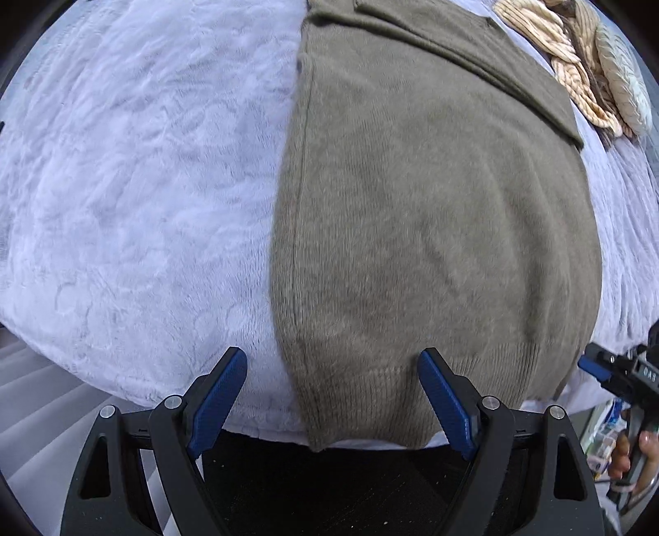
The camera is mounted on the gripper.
the depth at pixel (459, 269) (cm)? Reply in plain English.

The camera is 13.6 cm from pixel (459, 269).

Next, the distance between pixel (207, 135) and pixel (506, 285). (Unit: cm) Reply in plain English.

22.2 cm or so.

What depth does the camera see pixel (475, 117) at (cm)? Reply in plain English.

Depth: 16.1 cm.

Is the separation between pixel (417, 398) and the camera under 9 cm? Return a boolean.

False

Report the depth value at pixel (447, 181). (Unit: cm) Reply in plain English.

About 14.4 cm.

Which of pixel (526, 156) and pixel (506, 285) is the camera farther from? Reply in plain English.

Probably pixel (526, 156).

